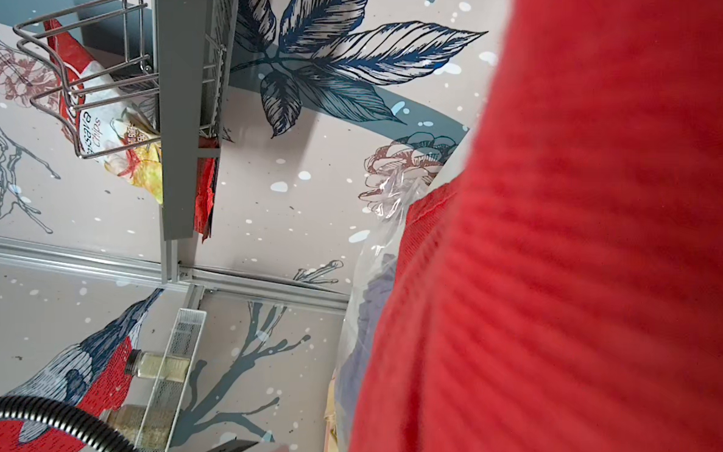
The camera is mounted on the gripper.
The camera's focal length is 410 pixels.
> Is pixel [485, 21] nearer to the camera than pixel [78, 185], or the other way round?
Pixel [485, 21] is nearer the lens.
> Tell me how far into the scene pixel [273, 72] sits, measured from the camera.
About 598 millimetres.
> How far off is pixel [338, 362] from whoever took this picture?
Somewhere near 981 millimetres.
> the depth at pixel [134, 0]?
Approximately 522 millimetres.
